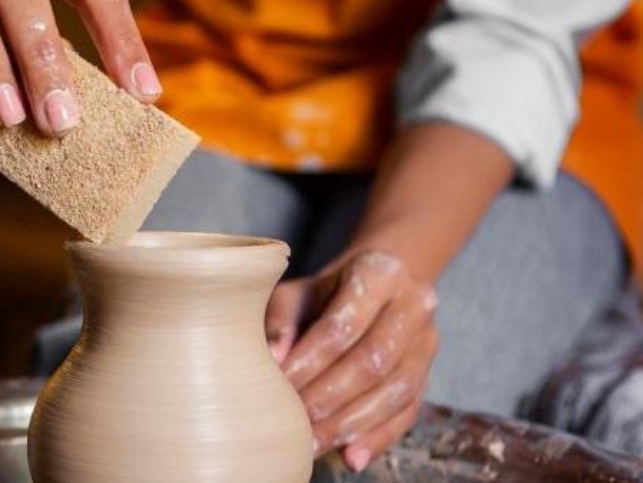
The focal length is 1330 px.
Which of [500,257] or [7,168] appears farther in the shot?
[500,257]

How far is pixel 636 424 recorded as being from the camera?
3.75 feet

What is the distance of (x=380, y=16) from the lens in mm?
1355

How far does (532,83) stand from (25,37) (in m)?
0.58

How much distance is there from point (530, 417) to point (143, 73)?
24.9 inches

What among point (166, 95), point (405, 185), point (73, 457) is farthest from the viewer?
point (166, 95)

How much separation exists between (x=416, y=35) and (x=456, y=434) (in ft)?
1.79

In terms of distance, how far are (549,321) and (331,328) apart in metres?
0.43

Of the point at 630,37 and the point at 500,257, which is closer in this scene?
the point at 500,257

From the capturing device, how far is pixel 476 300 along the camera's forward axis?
1.17m

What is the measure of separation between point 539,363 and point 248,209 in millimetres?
305

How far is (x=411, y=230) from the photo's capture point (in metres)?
1.07

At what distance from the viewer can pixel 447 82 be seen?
3.83 ft

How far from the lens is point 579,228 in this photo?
4.25 feet

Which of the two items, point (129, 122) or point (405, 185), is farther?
point (405, 185)

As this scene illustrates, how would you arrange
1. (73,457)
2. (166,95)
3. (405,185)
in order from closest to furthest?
(73,457)
(405,185)
(166,95)

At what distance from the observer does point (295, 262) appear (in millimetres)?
1326

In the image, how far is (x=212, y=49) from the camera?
140 cm

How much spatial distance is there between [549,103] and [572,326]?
0.23 m

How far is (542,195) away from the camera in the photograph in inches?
49.4

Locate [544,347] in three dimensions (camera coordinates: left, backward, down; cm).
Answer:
(-21, -126, 10)

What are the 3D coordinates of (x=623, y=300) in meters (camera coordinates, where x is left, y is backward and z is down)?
(-0.34, -1.55, 0.07)

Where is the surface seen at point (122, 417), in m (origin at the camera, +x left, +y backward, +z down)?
(0.10, -0.69, 0.09)
